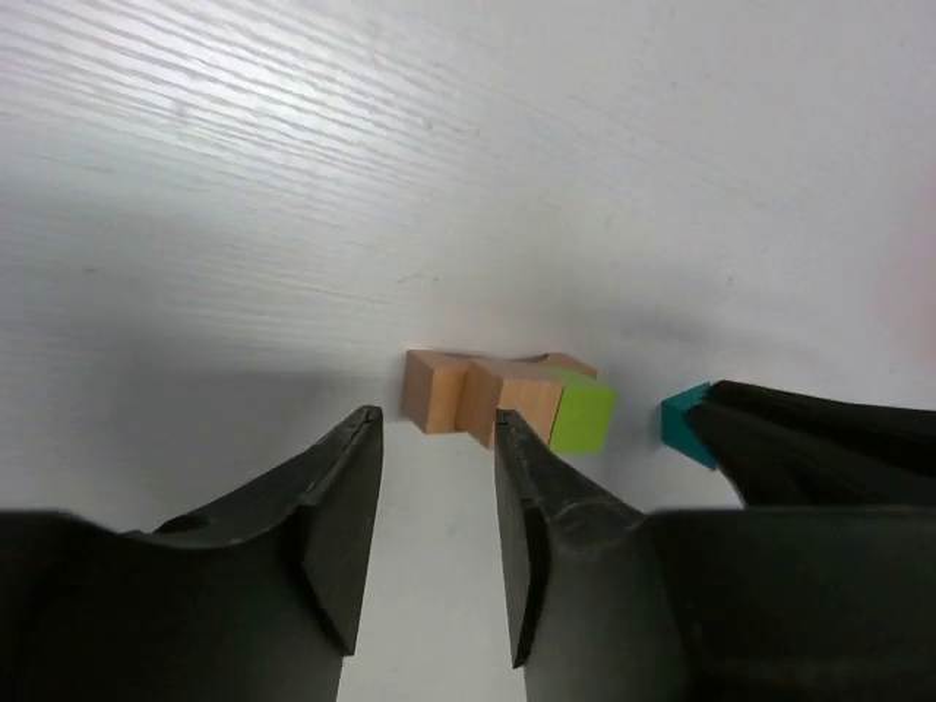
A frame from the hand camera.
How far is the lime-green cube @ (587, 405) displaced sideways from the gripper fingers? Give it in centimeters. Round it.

5 cm right

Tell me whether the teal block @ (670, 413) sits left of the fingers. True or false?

False

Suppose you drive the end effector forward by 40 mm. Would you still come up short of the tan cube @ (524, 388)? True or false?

False

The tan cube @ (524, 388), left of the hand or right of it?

Right

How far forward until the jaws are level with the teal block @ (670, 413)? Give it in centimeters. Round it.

8 cm

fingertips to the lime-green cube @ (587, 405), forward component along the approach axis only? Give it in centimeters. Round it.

3 cm

